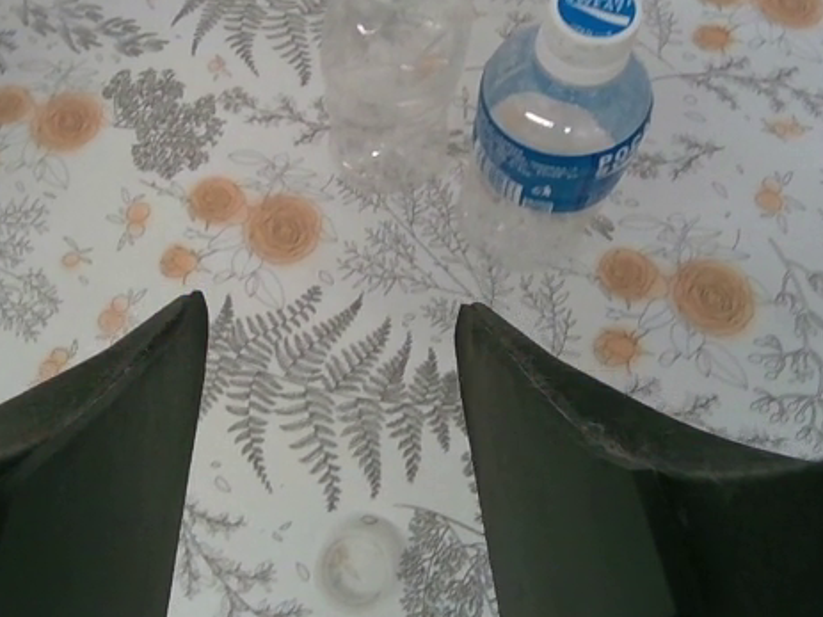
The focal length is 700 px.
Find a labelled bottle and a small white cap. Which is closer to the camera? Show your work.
Labelled bottle: at (400, 4), depth ≈ 25.9 cm
Small white cap: at (587, 36), depth ≈ 21.7 cm
Depths: 21.7 < 25.9
Answer: small white cap
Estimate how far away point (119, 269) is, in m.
0.364
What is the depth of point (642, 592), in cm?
6.3
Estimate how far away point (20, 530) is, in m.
0.062
